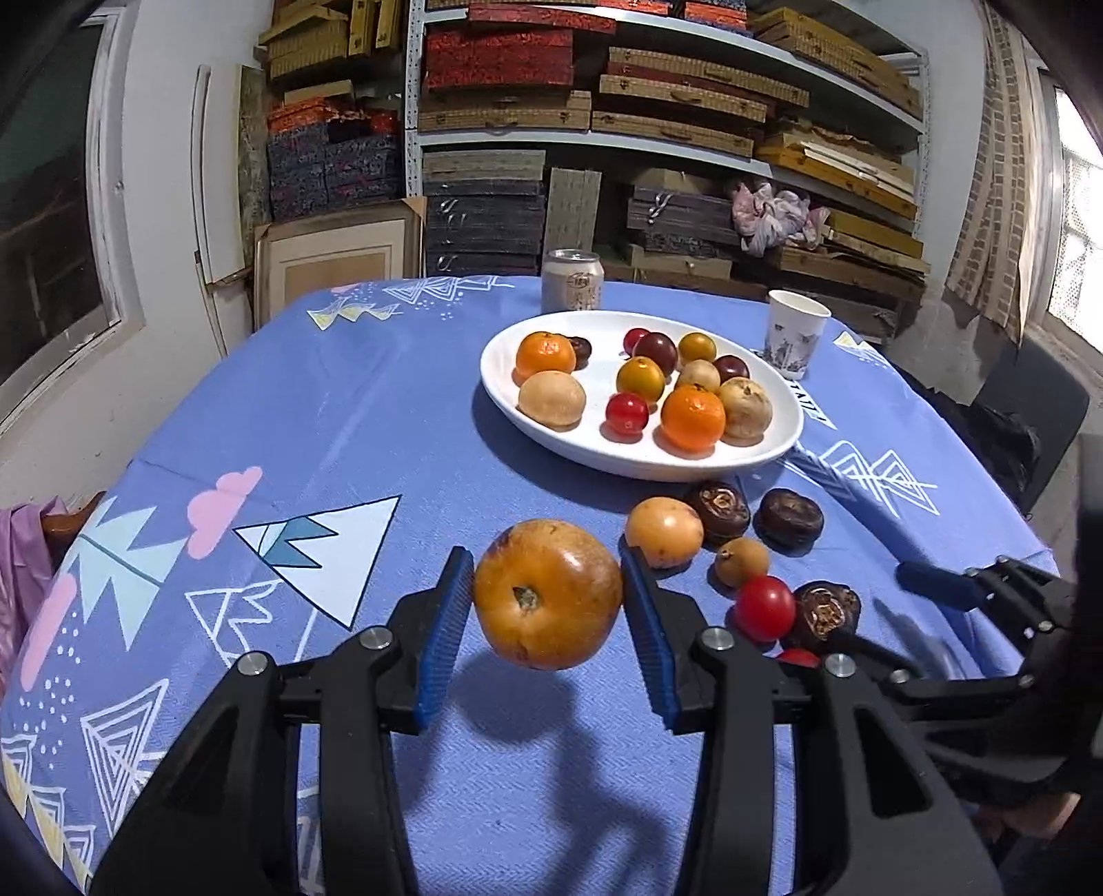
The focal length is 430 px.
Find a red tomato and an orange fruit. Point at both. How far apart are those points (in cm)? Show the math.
Red tomato: at (764, 611), depth ≈ 16.5 cm
Orange fruit: at (691, 415), depth ≈ 26.5 cm
Gap in the image plane ≈ 9.7 cm
Depth gap = 26.5 - 16.5 = 10.0 cm
Straight-line distance = √(gap in the image plane² + depth gap²) = √(9.7² + 10.0²) = 13.9 cm
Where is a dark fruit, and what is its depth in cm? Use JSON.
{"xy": [722, 508], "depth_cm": 22.0}
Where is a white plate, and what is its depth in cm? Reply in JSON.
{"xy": [606, 331], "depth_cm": 41.6}
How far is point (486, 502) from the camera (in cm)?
24.8
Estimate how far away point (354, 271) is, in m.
1.18
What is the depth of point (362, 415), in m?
0.32
